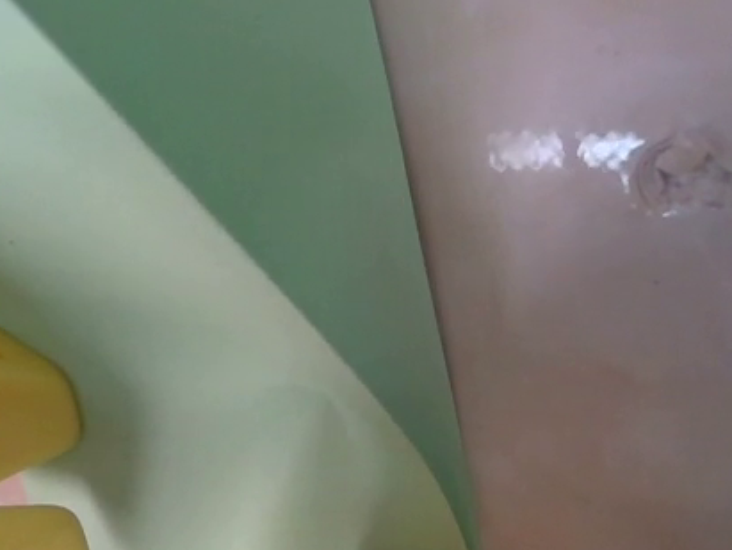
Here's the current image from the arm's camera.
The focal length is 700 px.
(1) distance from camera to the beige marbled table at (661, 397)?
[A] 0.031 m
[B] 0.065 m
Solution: [B]
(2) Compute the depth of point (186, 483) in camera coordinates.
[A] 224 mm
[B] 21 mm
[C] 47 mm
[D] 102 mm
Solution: [D]
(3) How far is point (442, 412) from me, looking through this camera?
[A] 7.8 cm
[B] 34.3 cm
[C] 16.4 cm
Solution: [A]
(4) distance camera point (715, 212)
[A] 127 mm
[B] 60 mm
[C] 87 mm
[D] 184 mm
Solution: [B]
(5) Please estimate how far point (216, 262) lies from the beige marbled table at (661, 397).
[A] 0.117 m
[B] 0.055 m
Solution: [B]
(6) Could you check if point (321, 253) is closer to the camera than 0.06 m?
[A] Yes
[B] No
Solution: [B]
